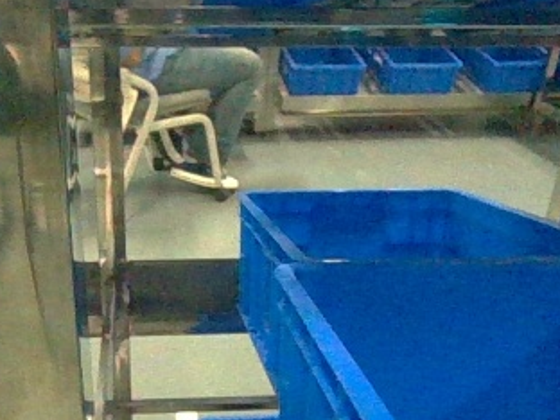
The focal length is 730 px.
The surface at (45, 306) lies at roughly 0.209m from the camera.
As far as I can tell, the surface at (424, 250) is 1.066m from the camera.
The range from the camera to the surface at (433, 243) is 1.066m.
Between the surface at (26, 341) and the surface at (318, 325), the object deeper in the scene is the surface at (318, 325).
In camera coordinates, the surface at (51, 286) has a depth of 0.208m.
